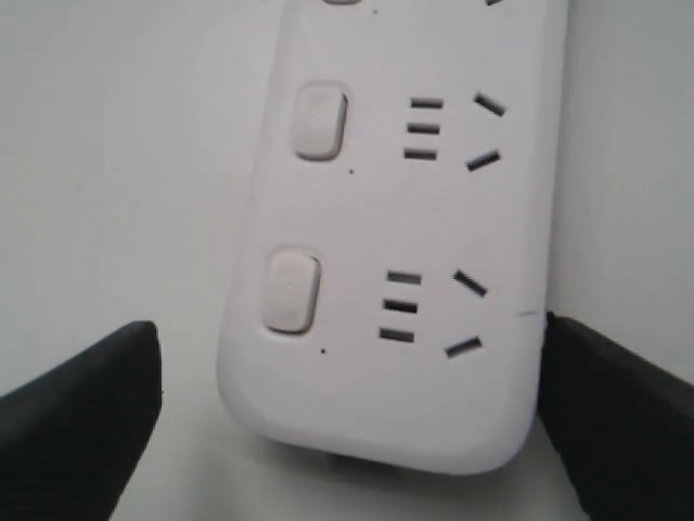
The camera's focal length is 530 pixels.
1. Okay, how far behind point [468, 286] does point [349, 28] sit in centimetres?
about 2.0 centimeters
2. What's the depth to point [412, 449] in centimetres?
about 10.8 centimeters
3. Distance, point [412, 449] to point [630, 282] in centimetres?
about 7.6 centimeters
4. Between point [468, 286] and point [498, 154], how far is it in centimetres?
about 3.1 centimeters
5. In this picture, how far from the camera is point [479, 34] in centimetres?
about 12.8 centimeters
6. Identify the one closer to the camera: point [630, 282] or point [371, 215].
point [371, 215]
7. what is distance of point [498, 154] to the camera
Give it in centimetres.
about 12.0 centimeters
